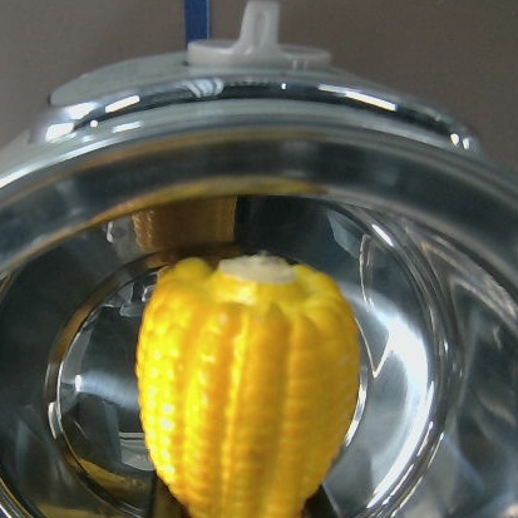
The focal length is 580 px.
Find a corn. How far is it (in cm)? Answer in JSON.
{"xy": [248, 360], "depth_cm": 11.8}
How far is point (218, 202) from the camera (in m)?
0.193
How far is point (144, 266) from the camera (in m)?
0.215
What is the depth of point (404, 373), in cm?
23.8
